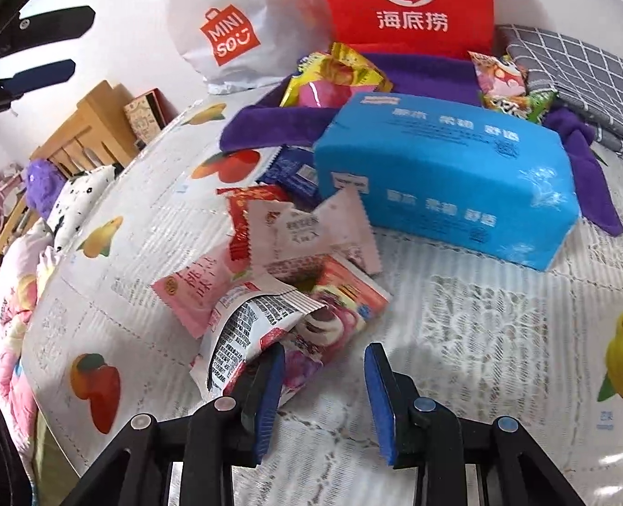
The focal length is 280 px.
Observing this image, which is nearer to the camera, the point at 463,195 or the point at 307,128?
the point at 463,195

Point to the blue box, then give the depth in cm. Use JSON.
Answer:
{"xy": [447, 181], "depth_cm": 13.0}

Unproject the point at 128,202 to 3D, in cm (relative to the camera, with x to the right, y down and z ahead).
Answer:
(-22.6, -6.7, 29.5)

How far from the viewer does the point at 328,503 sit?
9.4cm

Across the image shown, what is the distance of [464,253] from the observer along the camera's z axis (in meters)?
0.155

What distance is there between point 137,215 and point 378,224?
0.824 feet

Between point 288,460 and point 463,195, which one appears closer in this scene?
point 288,460

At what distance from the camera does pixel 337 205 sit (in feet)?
0.514

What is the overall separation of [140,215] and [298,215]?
20.8 cm

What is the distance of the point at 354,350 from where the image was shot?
13.7 cm

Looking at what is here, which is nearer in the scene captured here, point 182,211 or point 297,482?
point 297,482

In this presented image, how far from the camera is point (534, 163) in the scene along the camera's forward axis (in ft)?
0.362

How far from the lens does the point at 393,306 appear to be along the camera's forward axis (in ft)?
0.482

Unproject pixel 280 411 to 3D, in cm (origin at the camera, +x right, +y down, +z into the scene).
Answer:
(-1.6, 7.9, 12.6)

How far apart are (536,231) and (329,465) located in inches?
6.29

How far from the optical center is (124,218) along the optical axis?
274mm

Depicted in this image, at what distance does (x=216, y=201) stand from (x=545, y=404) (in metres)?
0.278

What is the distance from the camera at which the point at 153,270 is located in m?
0.207

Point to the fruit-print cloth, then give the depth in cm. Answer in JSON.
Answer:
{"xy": [481, 332], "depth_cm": 12.5}
